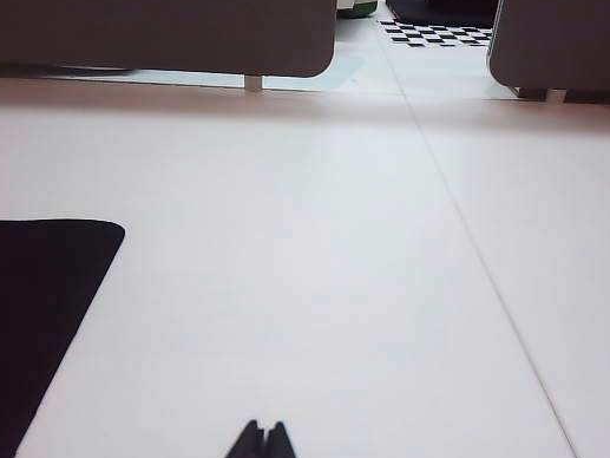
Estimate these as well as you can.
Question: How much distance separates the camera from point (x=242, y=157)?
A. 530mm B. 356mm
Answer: A

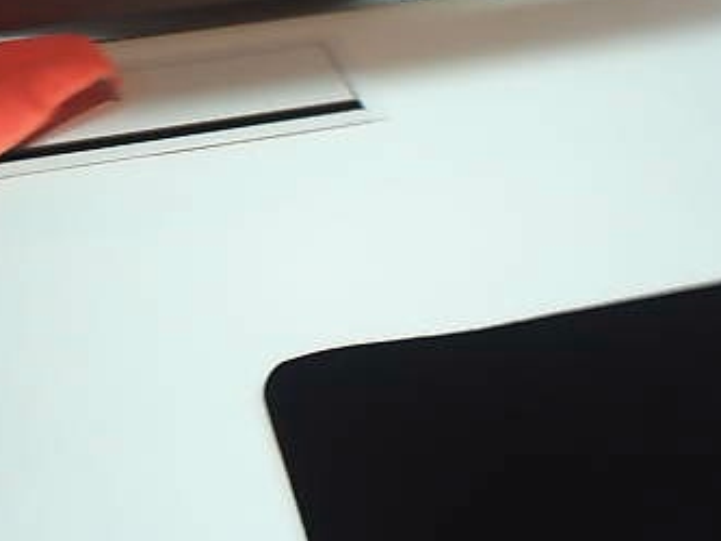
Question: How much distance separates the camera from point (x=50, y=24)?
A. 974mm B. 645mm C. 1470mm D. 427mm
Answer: B

